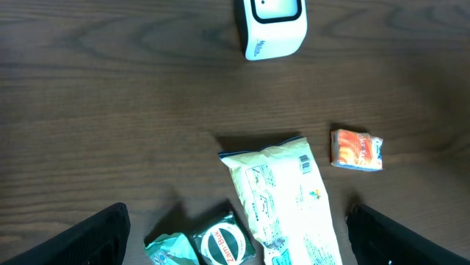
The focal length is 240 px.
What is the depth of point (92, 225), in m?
0.08
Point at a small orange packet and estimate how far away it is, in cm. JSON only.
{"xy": [356, 147], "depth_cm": 34.1}
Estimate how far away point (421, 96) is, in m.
0.42
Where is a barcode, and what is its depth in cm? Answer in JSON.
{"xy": [305, 168], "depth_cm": 31.1}
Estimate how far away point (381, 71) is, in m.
0.41
